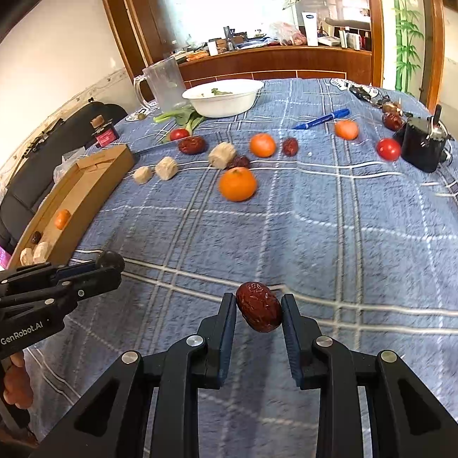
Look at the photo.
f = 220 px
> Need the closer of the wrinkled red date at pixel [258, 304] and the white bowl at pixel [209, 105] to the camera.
wrinkled red date
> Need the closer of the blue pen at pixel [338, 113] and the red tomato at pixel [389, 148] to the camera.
red tomato
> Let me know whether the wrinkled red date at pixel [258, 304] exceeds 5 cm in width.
nope
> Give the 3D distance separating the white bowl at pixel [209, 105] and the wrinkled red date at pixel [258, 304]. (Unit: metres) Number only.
0.345
